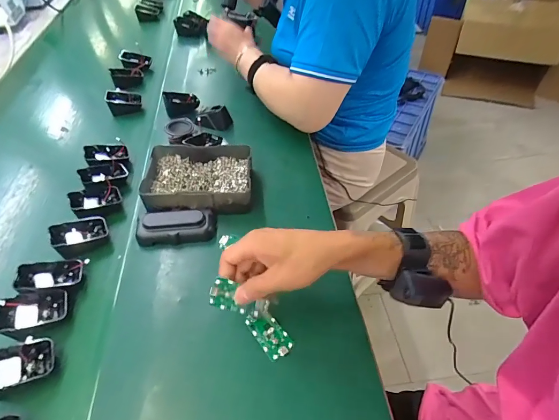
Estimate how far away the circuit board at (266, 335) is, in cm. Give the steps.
Endpoints: (247, 315), (278, 359)
Physical span ≈ 6.2 cm
Apparent span = √((278 − 247)² + (359 − 315)²) = 54 px
Focal length ≈ 340 px
Distance = focal length × physical span ÷ apparent span = 340 × 6.2 ÷ 54 = 39.0 cm
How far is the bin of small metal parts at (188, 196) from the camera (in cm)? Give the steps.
Endpoints: (140, 184), (251, 184)
Physical span ≈ 17.4 cm
Apparent span = 251 − 140 = 111 px
Distance = focal length × physical span ÷ apparent span = 340 × 17.4 ÷ 111 = 53.3 cm
